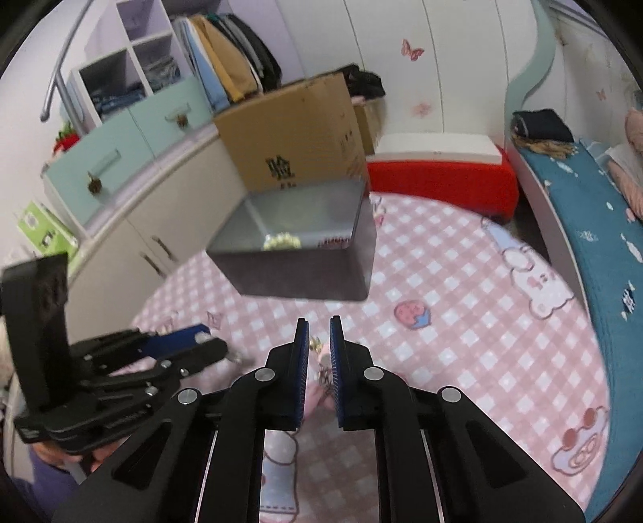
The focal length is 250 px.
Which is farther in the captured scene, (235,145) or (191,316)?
(235,145)

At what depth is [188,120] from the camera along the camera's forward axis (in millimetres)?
804

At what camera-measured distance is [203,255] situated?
1.157ft

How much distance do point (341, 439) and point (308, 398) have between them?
0.042 meters

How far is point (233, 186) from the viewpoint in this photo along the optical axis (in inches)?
38.92

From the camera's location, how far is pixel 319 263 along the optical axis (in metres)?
0.190

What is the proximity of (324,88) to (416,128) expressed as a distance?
2.633 ft

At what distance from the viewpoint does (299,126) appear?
0.717m

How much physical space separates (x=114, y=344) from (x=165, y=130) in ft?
3.089

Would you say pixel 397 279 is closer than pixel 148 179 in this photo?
Yes

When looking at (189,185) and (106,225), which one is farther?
(189,185)

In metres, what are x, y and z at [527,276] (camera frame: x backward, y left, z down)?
(-0.172, -0.198, 0.008)

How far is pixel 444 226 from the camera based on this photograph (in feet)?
0.808

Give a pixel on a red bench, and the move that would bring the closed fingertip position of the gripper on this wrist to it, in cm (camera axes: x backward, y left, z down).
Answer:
(442,177), offset (-89.8, -59.8, -46.9)

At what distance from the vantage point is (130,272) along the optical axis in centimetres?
62.2

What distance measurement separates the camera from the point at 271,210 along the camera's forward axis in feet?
0.940

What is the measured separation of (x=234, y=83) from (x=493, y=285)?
117.9cm

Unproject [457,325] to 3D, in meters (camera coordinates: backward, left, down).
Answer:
(-0.173, -0.113, 0.046)
